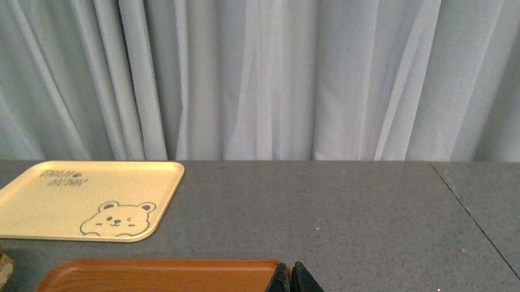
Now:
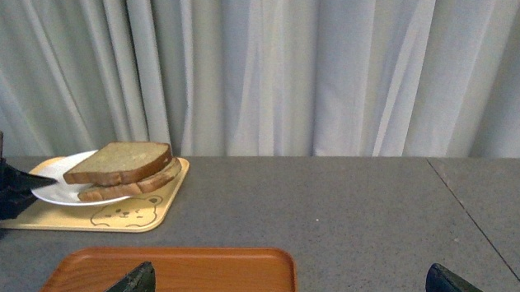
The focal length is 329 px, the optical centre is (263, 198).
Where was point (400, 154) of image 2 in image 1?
[403, 158]
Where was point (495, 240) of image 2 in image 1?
[505, 250]
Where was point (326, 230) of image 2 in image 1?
[327, 240]
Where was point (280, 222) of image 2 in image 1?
[279, 231]
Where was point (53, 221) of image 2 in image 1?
[41, 230]
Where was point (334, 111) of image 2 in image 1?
[335, 114]
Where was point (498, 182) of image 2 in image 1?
[505, 187]
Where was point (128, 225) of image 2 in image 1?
[119, 235]
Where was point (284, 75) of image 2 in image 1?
[283, 76]
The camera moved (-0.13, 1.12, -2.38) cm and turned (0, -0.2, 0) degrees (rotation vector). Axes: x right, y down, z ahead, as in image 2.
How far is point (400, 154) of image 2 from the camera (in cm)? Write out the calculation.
Match in image 1: (403, 158)
Lens distortion: small
Without the rotation = (403, 158) rotated by (0, 0.2, 0) degrees = (404, 158)
Parallax in x = 404 - 400 = 4 px, too small to triangulate
Estimated depth ≈ 66.6 cm
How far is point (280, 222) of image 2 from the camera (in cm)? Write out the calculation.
Match in image 1: (279, 231)
Lens distortion: small
Without the rotation = (279, 231) rotated by (0, 0.2, 0) degrees = (280, 231)
Parallax in y = 231 - 222 = 9 px, too small to triangulate
Estimated depth ≈ 50.9 cm
